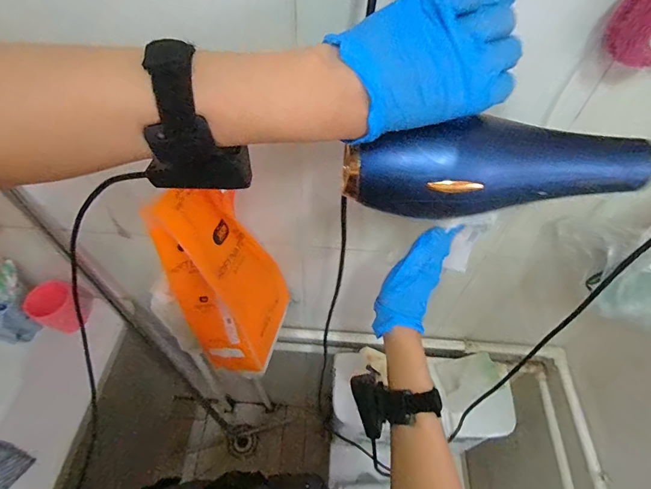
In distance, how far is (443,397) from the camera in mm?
800

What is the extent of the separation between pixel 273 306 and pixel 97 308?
406 mm

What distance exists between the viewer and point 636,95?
38.1 cm

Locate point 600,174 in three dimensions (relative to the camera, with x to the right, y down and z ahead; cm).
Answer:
(22.5, -5.7, 30.9)

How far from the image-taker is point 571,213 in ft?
1.698

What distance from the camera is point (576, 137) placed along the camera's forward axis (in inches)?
12.20

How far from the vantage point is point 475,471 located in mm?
1404

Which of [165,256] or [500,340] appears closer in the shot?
[165,256]

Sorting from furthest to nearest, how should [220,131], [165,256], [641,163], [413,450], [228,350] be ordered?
[228,350]
[165,256]
[413,450]
[641,163]
[220,131]

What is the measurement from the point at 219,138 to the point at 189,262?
0.308 m

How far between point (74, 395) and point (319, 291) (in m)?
0.503

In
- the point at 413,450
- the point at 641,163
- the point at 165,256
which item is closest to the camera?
the point at 641,163

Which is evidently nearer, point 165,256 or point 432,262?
point 432,262

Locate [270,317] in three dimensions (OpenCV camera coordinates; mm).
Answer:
(-95, 125, 649)

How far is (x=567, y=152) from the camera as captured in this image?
1.017 feet

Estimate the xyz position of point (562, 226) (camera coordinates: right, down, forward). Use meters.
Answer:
(0.328, -0.025, 0.523)

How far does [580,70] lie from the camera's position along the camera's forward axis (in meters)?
0.365

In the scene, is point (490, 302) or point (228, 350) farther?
point (490, 302)

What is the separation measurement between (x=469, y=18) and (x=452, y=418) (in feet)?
2.483

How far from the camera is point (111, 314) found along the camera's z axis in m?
0.793

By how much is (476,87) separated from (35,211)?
0.628 meters

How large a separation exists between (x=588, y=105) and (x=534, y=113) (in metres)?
0.054

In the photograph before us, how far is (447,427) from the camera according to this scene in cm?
78.5
